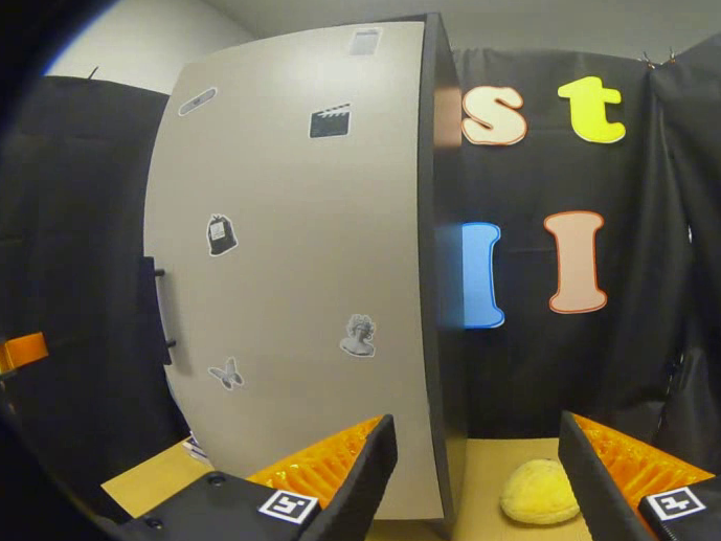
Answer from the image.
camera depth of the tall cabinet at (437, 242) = 354 millimetres.
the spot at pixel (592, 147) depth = 680 millimetres.
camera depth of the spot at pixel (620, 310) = 673 millimetres.
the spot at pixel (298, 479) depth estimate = 96 millimetres.
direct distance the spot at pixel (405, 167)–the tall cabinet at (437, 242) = 99 millimetres.
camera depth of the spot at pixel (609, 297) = 684 millimetres.
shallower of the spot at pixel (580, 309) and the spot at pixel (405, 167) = The spot at pixel (405, 167).
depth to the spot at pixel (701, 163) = 425 millimetres.
